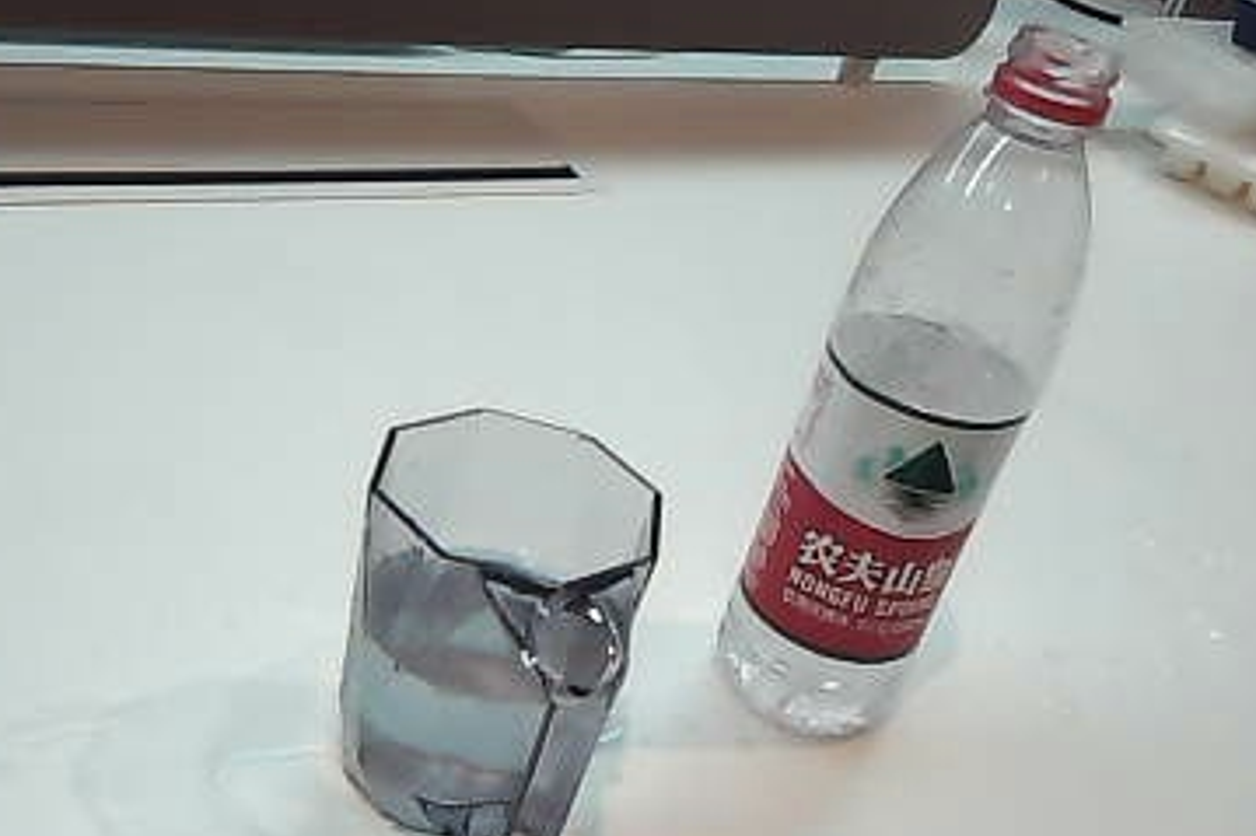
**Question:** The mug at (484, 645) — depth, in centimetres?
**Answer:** 40.4 cm

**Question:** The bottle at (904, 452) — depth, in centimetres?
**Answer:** 46.3 cm

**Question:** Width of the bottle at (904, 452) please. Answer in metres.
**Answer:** 0.061 m

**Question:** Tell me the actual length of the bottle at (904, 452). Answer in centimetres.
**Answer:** 22.2 cm

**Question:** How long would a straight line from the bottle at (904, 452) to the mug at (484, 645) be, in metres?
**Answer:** 0.145 m

